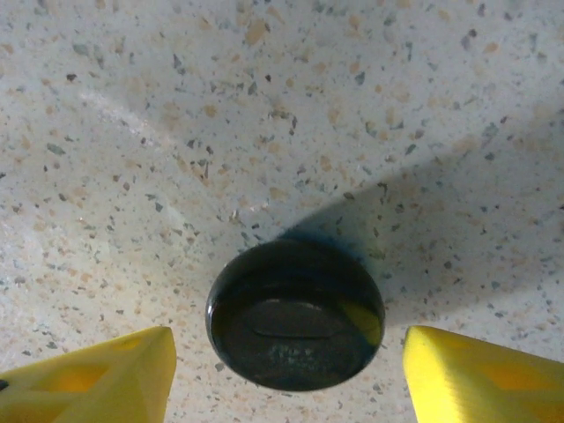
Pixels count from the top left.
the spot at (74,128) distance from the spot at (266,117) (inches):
2
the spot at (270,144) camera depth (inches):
3
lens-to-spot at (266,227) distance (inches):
4
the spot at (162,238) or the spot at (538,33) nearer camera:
spot at (538,33)
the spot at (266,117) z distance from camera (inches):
3
